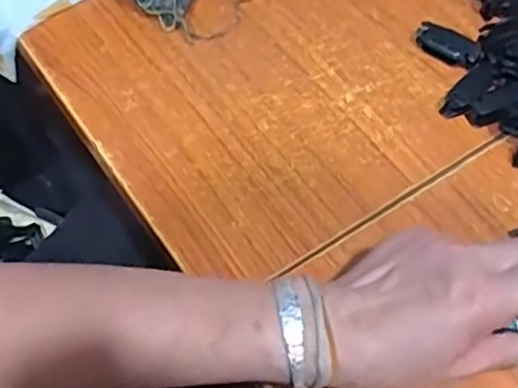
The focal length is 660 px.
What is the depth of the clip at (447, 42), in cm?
47.8
